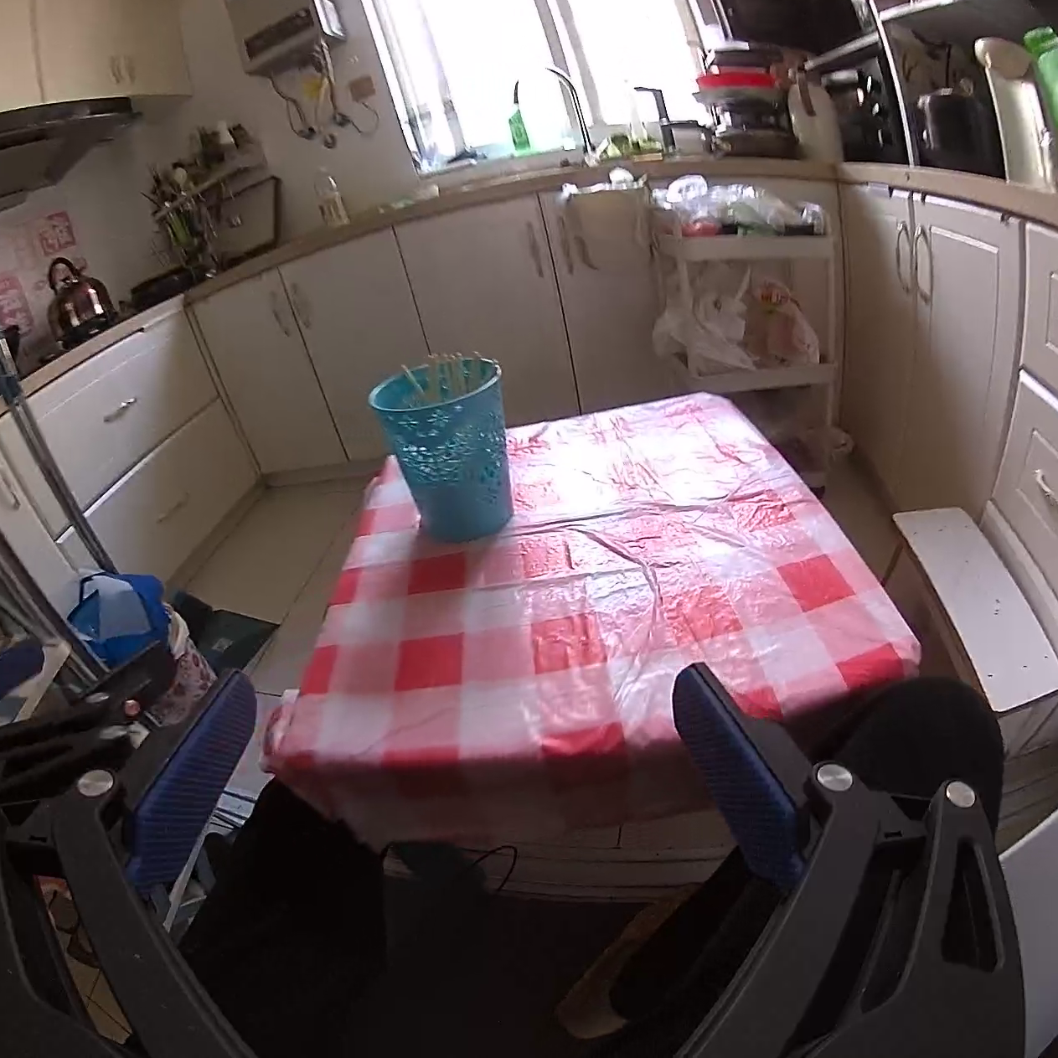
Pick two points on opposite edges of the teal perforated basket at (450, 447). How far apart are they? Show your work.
True size ≈ 10.6 cm
Opposite edges: (399, 463), (505, 441)
Apparent size = sqrt((505 - 399)^2 + (463 - 441)^2) = 108 px
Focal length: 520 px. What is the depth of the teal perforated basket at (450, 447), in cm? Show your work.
Distance = focal length * true size / apparent size = 520 * 10.6 / 108 = 51.0 cm
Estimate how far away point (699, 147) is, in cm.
105.5
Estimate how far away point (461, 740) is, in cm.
34.3
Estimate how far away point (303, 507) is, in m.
1.645
